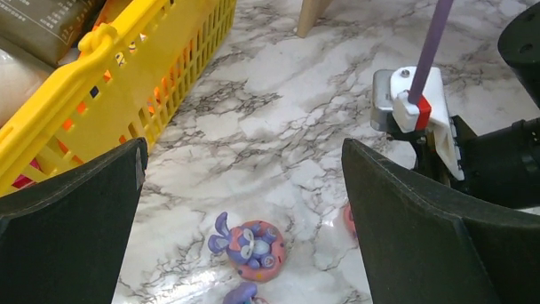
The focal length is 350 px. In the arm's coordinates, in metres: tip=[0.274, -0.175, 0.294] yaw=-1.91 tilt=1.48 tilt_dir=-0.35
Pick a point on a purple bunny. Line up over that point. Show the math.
Purple bunny: at (249, 248)
Where the gripper would land: (236, 259)
Gap right in the image ≈ 0.012 m
Gap up in the image ≈ 0.011 m
Image right, in the arm's axes = (cos(yaw), sin(yaw)) = (cos(-1.91), sin(-1.91)) = (-0.333, -0.943)
Image up, in the arm's axes = (-sin(yaw), cos(yaw)) = (0.943, -0.333)
Move = gap right × image right + gap up × image up = 0.012 × (-0.333, -0.943) + 0.011 × (0.943, -0.333) = (0.006, -0.015) m
Goal = tip + move = (0.274, -0.175) + (0.006, -0.015) = (0.280, -0.190) m
Distance to move = √(0.006² + (-0.015)²) = 0.016 m
Lined up to begin with (within 0.02 m)? 0.016 < 0.02, so yes
